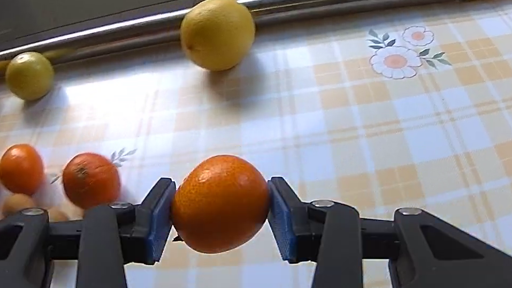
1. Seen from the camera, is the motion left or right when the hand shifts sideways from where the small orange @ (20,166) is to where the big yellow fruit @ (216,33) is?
right
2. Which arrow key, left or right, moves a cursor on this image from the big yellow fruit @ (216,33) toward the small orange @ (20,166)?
left
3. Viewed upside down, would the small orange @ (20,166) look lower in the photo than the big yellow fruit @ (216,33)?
no
